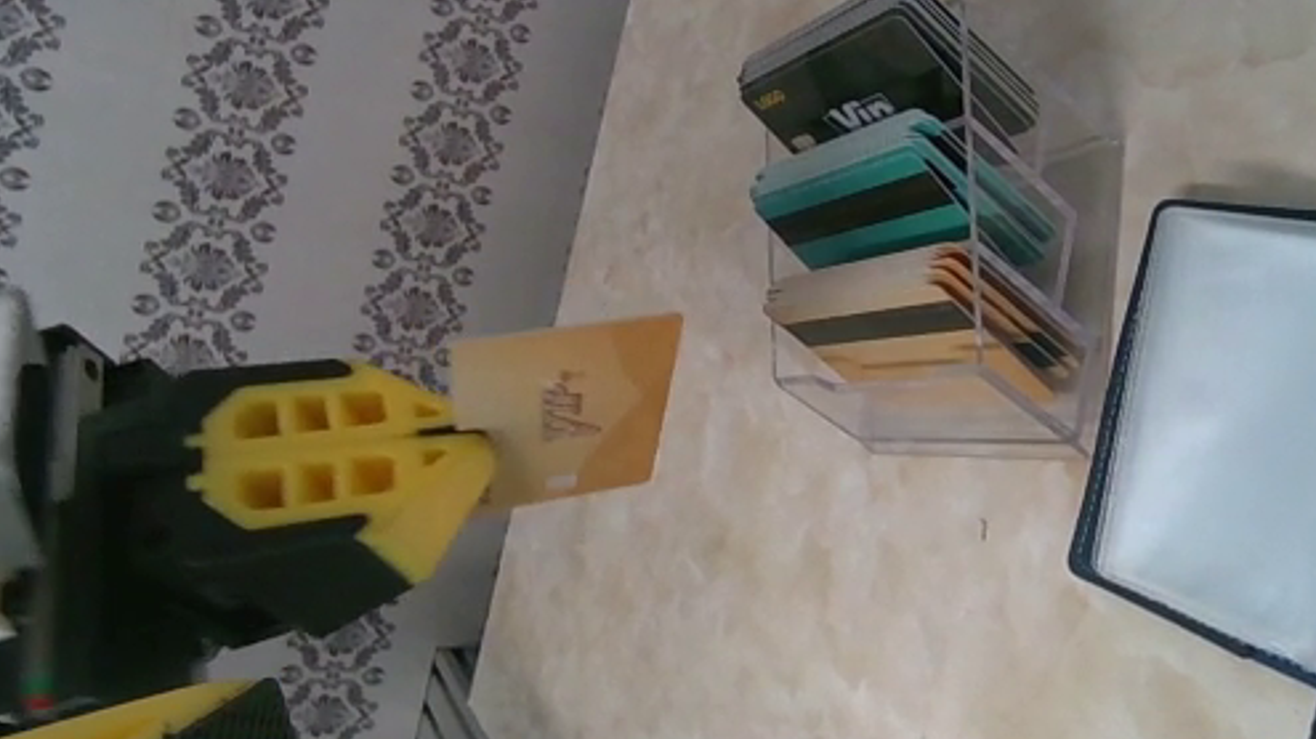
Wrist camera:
Question: Jaw opening for the tan card @ x=570, y=400?
Answer: 5.3cm

Question: How far back from the lens is the tan card @ x=570, y=400?
Answer: 26.9cm

